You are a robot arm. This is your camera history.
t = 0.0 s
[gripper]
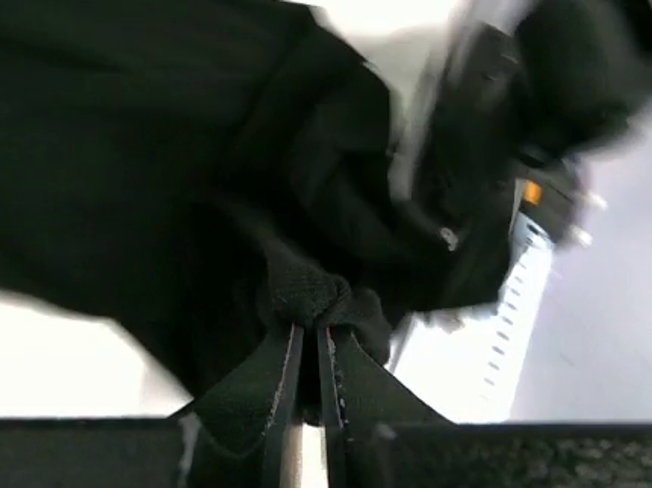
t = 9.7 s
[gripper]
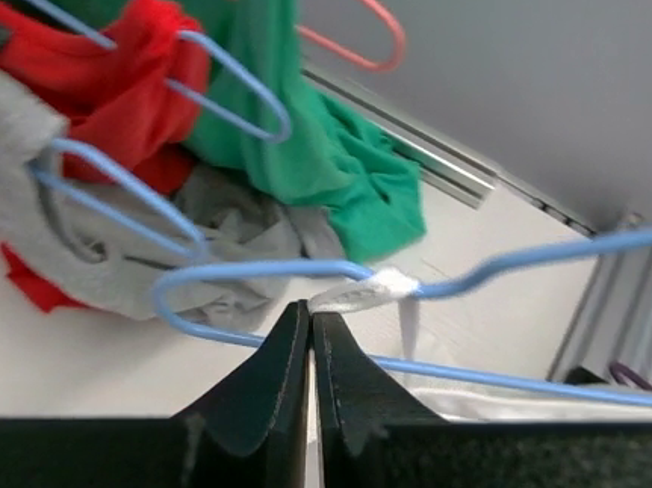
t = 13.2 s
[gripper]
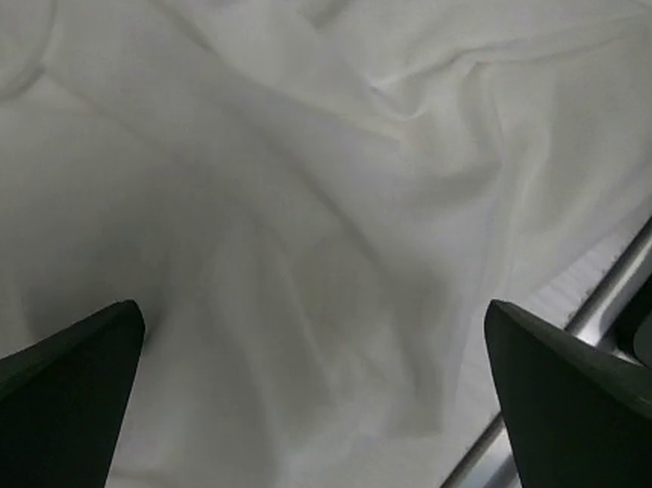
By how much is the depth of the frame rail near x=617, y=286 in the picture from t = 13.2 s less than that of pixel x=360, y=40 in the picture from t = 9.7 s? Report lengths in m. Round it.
0.46
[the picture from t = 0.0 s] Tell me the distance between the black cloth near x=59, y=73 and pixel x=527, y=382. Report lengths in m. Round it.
0.33
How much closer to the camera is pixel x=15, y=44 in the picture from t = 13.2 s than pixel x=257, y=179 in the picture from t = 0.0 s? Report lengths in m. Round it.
0.14
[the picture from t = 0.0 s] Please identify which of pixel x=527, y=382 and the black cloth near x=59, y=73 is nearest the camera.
black cloth near x=59, y=73
